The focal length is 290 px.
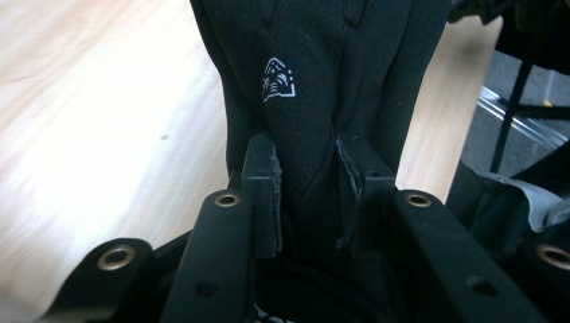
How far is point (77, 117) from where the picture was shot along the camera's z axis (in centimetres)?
22.4

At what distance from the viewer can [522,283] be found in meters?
0.061

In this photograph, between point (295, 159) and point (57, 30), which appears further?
point (57, 30)

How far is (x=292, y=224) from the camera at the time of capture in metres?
0.096

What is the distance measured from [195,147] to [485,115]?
44.63 inches

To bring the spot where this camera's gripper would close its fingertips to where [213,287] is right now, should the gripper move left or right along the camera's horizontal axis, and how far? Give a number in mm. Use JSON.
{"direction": "left", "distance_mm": 17}

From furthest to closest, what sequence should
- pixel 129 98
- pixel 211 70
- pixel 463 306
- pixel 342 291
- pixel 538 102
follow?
pixel 538 102 → pixel 211 70 → pixel 129 98 → pixel 342 291 → pixel 463 306

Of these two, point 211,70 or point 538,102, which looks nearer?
point 211,70

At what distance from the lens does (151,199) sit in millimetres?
216

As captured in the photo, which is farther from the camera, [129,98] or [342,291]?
[129,98]

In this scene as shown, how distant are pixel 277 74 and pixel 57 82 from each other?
22.8cm

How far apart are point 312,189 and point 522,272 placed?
2.18 inches

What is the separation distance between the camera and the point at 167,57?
0.831 ft

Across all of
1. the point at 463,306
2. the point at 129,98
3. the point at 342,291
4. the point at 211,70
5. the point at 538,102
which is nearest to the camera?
the point at 463,306

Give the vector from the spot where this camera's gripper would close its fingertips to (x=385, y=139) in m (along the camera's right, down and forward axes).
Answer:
(0.033, -0.004, 0.003)

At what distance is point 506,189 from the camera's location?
34.2 cm

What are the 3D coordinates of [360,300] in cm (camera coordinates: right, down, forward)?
(2.4, 4.4, 9.1)

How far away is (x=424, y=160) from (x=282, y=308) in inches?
8.63

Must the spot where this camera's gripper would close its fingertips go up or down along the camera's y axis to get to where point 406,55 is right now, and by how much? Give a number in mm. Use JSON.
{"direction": "up", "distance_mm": 33}

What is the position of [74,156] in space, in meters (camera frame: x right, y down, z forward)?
(-0.156, -0.004, 0.215)

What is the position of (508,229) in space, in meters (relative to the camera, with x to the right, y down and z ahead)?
(0.240, 0.073, 0.310)

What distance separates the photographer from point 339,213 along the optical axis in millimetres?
96

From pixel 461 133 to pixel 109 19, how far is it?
343 millimetres

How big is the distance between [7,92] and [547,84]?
1.513m

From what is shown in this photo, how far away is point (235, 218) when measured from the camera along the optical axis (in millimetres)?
67

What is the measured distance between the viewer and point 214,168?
9.09 inches

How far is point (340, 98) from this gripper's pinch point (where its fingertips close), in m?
0.024
